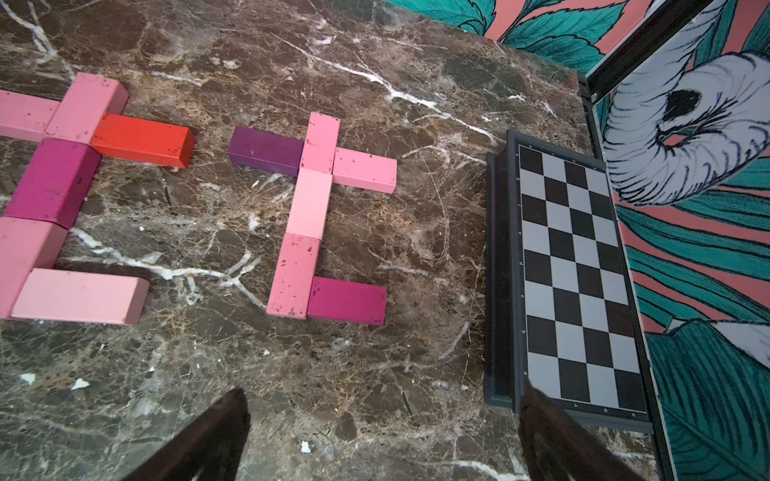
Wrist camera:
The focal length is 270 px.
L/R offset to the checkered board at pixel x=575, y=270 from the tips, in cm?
17.7 centimeters to the right
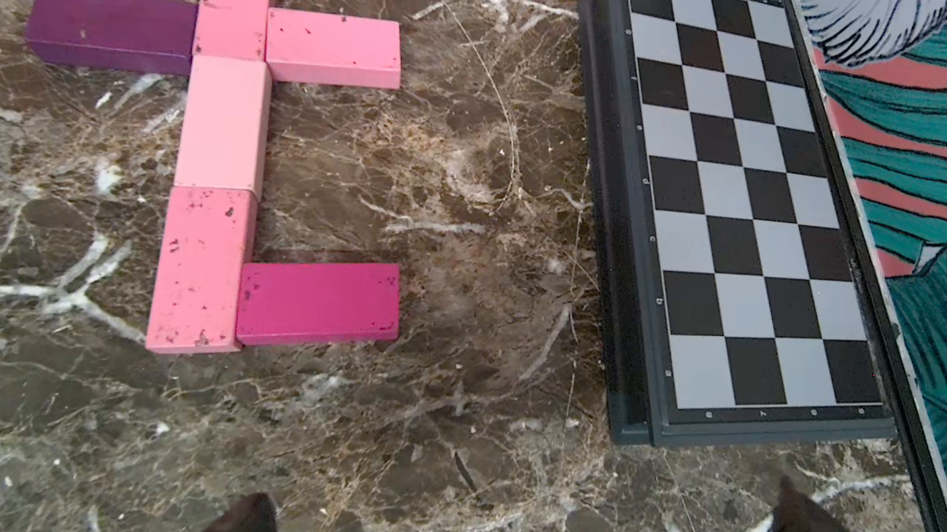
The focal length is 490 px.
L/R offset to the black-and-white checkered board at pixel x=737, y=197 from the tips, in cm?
10.8 centimeters to the right
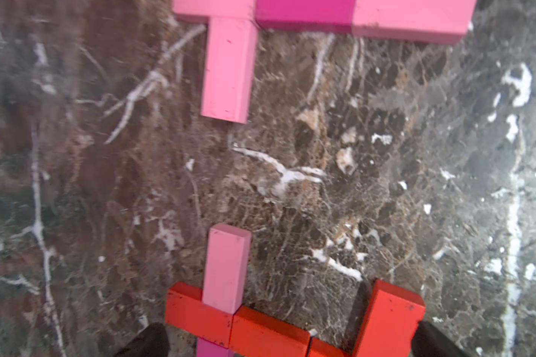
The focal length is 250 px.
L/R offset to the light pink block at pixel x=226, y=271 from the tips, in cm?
4.7 centimeters to the left
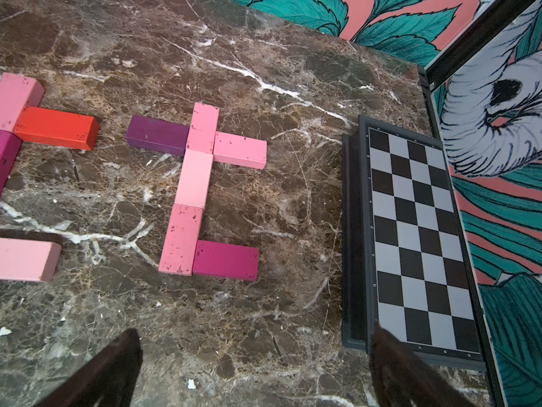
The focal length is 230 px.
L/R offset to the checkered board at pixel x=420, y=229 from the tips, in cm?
18.3 centimeters to the right
